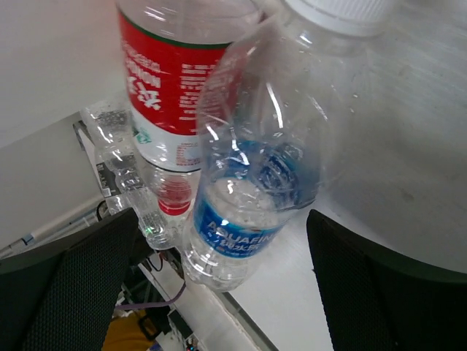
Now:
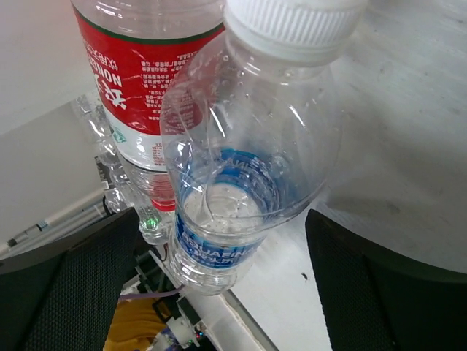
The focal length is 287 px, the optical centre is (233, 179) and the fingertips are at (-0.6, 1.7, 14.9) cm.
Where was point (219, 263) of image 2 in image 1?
[245, 251]
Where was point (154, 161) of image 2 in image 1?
[176, 162]
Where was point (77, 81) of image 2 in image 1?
[104, 86]
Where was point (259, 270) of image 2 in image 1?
[266, 270]
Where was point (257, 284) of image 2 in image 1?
[262, 284]
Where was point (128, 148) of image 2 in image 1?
[152, 148]
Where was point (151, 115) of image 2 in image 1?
[182, 115]
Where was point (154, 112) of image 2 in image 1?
[185, 112]
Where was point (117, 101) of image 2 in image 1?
[151, 102]
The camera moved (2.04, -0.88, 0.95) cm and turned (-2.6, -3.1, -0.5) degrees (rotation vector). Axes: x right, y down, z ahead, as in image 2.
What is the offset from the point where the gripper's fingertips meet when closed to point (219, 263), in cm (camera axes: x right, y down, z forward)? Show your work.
Match in image 1: (245, 251)
Lens distortion: small
Corrected for the turn = (245, 251) rotated by (2.6, 3.1, 0.5) degrees = (260, 238)
Parallax in x = 260 - 219 = 41 px
Pixels from centre = 260 - 233 = 27 px
Depth = (focal length * move right - pixels from centre * move ahead) / parallax = (287 * 2.04 - 27 * 0.95) / 41 = (585.48 - 25.65) / 41 = 559.83 / 41 = 13.7 cm
Right of the camera = (x - centre x) * depth / focal length = (219 - 233) * 13.7 / 287 = -0.7 cm
Down from the camera = (y - centre y) * depth / focal length = (263 - 179) * 13.7 / 287 = 4.0 cm
Offset = (right, down, depth) - fingertips = (-0.7, 4.0, 13.7) - (-0.6, 1.7, 14.9) = (-0.1, 2.3, -1.2) cm
If I closed now, would that point be between the fingertips? maybe
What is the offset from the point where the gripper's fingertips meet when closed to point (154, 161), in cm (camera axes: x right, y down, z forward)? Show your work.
Match in image 1: (176, 162)
Lens distortion: small
Corrected for the turn = (176, 162) rotated by (2.6, 3.1, 0.5) degrees = (192, 149)
Parallax in x = 192 - 154 = 38 px
Pixels from centre = 192 - 233 = -41 px
Depth = (focal length * move right - pixels from centre * move ahead) / parallax = (287 * 2.04 - (-41) * 0.95) / 38 = (585.48 - (-38.95)) / 38 = 624.43 / 38 = 16.4 cm
Right of the camera = (x - centre x) * depth / focal length = (154 - 233) * 16.4 / 287 = -4.5 cm
Down from the camera = (y - centre y) * depth / focal length = (161 - 179) * 16.4 / 287 = -1.0 cm
Offset = (right, down, depth) - fingertips = (-4.5, -1.0, 16.4) - (-0.6, 1.7, 14.9) = (-3.9, -2.7, 1.5) cm
If I closed now, would that point be between the fingertips? no
